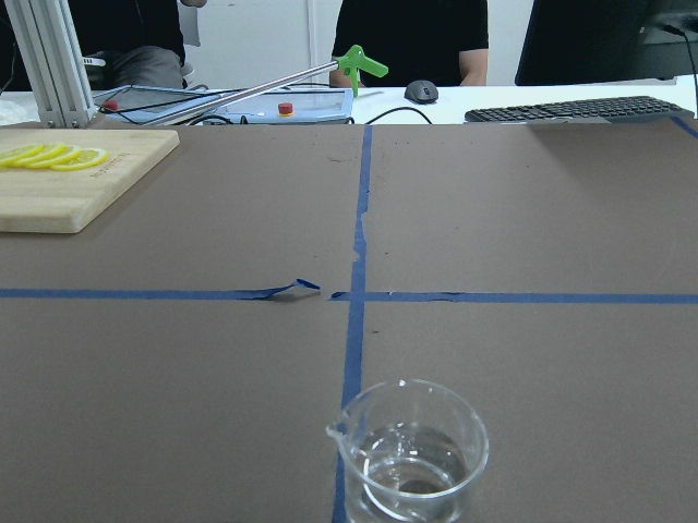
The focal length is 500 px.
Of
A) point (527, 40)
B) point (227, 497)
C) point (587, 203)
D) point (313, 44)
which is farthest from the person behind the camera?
point (313, 44)

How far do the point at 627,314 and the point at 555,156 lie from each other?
294 mm

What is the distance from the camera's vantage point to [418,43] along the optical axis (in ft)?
5.114

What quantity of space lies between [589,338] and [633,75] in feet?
2.030

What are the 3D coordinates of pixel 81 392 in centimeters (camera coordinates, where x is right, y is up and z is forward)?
(-14.3, -7.1, 26.8)

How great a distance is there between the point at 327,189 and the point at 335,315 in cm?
20.4

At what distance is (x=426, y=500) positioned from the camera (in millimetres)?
201

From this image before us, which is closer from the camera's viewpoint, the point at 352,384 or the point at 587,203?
the point at 352,384

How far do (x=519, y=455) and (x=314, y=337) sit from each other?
131 mm

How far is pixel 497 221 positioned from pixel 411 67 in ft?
4.250

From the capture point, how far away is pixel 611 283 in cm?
34.9

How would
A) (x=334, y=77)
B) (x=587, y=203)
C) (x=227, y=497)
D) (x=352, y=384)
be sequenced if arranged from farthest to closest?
1. (x=334, y=77)
2. (x=587, y=203)
3. (x=352, y=384)
4. (x=227, y=497)

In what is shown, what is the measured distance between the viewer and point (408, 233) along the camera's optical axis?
415 millimetres

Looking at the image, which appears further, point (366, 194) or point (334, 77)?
point (334, 77)

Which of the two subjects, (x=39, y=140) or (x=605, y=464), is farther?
(x=39, y=140)

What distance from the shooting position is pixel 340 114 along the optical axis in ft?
3.240

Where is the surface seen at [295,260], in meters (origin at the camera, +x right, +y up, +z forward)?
(-0.042, -0.001, 0.382)

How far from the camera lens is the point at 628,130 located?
0.644 metres

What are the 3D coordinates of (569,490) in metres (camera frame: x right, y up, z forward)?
(0.094, -0.099, 0.215)

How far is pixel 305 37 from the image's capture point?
2410mm

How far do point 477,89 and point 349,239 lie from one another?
101.1cm

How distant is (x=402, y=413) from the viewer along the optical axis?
0.831ft

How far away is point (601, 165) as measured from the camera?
0.541m
